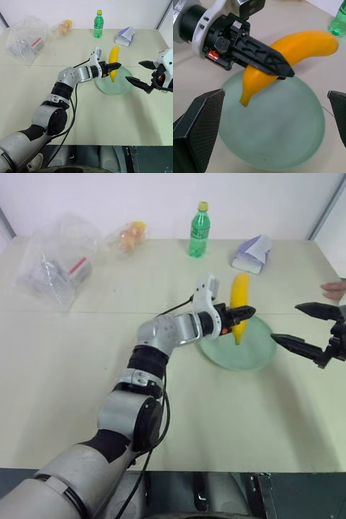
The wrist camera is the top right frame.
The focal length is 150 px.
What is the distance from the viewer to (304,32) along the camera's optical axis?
0.20 meters

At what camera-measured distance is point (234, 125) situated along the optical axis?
0.791 feet

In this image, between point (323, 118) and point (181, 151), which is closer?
point (181, 151)

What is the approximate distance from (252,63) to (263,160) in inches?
5.59

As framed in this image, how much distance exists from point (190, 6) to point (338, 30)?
0.48 metres

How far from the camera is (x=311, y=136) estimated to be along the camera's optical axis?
0.830 ft

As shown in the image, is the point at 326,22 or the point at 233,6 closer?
the point at 233,6

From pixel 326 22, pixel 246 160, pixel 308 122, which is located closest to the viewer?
pixel 246 160

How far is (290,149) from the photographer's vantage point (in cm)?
23.5

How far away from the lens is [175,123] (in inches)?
2.46

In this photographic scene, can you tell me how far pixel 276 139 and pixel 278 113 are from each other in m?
0.05

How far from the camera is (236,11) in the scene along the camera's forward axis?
0.17m

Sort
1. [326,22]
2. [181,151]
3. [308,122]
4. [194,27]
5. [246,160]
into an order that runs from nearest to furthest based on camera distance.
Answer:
[181,151] → [194,27] → [246,160] → [308,122] → [326,22]

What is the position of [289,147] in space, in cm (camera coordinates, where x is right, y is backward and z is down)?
(4.7, -23.7, 9.8)

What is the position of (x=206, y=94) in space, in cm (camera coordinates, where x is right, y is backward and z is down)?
(-3.2, -8.7, 0.4)

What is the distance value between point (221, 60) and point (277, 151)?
16.1cm

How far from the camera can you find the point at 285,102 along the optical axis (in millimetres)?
287

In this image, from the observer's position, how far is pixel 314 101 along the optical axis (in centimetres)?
29.1

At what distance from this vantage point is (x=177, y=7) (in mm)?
142

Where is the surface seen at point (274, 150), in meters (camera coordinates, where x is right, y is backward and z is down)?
(0.023, -0.230, 0.099)

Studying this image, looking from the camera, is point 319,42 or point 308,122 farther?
point 308,122

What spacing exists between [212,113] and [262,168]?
0.16 m

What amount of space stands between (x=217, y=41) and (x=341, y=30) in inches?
18.50
